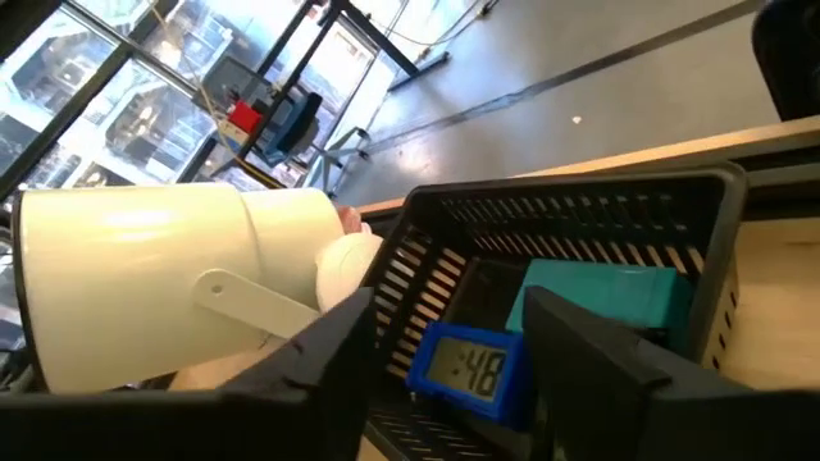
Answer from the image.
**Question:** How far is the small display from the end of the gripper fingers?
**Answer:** 7.2 cm.

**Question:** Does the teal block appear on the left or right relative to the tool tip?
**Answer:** Right.

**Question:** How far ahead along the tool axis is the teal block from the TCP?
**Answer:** 3.4 cm.

